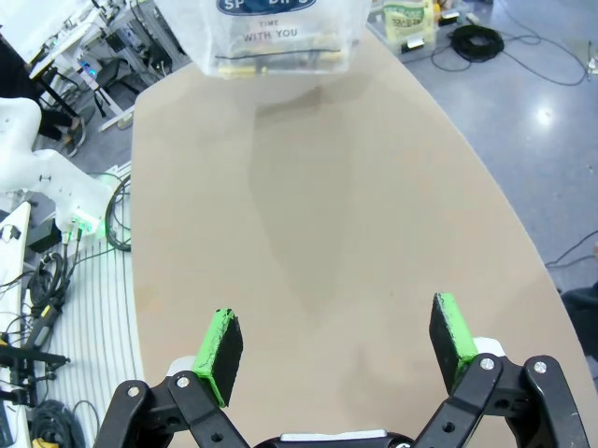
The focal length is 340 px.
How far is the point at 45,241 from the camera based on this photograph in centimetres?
85.3

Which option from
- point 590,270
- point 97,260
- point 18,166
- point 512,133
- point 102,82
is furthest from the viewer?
point 102,82

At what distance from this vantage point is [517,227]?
0.393 meters

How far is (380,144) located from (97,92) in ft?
8.581

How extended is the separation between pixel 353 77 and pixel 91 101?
3.290 metres

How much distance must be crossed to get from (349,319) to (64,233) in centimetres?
84.2

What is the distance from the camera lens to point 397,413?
0.345 meters

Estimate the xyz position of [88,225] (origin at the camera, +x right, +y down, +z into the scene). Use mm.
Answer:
(-577, -17, 800)

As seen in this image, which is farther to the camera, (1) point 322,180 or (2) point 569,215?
(2) point 569,215

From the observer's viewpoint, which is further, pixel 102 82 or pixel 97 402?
pixel 102 82

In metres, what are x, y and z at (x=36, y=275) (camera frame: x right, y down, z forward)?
(-0.785, 0.132, 0.787)

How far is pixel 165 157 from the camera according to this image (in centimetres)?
64.0

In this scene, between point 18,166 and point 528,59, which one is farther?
point 528,59

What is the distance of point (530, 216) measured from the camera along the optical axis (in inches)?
48.02

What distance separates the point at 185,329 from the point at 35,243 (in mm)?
795

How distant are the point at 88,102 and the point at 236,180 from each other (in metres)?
3.298

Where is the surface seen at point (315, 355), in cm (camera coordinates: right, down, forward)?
(1.9, 15.4, 40.3)

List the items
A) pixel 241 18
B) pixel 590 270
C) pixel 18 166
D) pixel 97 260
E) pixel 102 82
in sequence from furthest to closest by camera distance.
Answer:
pixel 102 82 → pixel 590 270 → pixel 97 260 → pixel 18 166 → pixel 241 18

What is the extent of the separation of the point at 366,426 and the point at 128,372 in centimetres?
52.6

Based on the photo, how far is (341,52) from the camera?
486 millimetres

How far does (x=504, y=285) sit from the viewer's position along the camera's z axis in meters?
0.370

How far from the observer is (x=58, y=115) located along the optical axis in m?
2.452

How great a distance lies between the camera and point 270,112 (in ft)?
1.985
